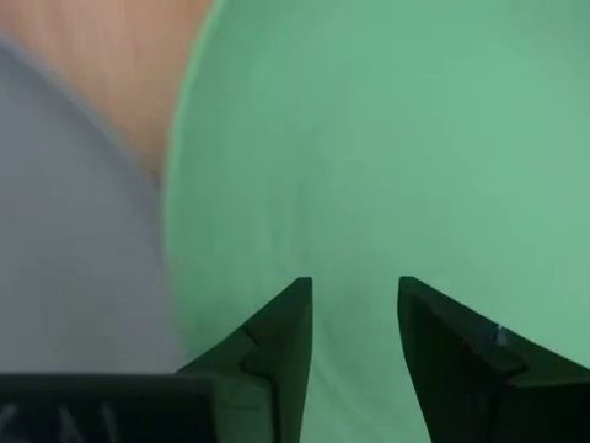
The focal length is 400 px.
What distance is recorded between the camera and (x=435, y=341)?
3.07 inches

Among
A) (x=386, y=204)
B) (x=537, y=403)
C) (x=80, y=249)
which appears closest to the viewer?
(x=537, y=403)

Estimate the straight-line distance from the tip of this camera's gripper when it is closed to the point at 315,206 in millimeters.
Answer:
37

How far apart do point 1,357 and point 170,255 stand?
5.1cm

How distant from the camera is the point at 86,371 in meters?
0.115

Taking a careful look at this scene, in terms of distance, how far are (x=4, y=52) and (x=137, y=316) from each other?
0.085m

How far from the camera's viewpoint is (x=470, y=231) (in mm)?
145

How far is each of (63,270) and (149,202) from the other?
30 millimetres

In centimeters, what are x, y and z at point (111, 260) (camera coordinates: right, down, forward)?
(-5.4, 1.2, 12.0)

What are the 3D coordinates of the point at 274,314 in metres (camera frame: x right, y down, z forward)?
(-0.004, 0.019, 0.081)

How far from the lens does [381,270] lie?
0.138 m

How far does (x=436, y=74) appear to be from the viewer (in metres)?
0.146

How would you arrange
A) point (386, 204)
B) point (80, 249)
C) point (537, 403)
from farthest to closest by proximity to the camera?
point (386, 204) > point (80, 249) > point (537, 403)

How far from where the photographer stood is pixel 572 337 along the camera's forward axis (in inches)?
5.77

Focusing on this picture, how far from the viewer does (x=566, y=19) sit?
0.513 feet

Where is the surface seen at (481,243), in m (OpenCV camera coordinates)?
(0.070, 0.008, 0.145)

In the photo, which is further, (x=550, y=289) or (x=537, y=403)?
(x=550, y=289)

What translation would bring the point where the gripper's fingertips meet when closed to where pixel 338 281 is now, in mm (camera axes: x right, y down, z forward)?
(-1, 1, 27)

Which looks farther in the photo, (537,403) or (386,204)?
(386,204)

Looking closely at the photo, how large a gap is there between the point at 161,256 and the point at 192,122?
0.043 metres

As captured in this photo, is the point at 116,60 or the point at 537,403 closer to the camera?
the point at 537,403

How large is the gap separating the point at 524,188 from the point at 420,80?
0.058 m

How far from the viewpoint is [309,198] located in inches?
5.31

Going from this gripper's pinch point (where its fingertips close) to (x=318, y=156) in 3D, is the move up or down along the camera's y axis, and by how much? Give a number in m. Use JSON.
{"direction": "up", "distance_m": 0.041}

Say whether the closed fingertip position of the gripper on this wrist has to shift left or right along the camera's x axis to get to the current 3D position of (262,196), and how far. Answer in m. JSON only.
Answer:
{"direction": "left", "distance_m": 0.026}

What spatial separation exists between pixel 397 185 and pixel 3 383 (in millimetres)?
125

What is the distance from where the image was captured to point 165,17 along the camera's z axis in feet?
0.429
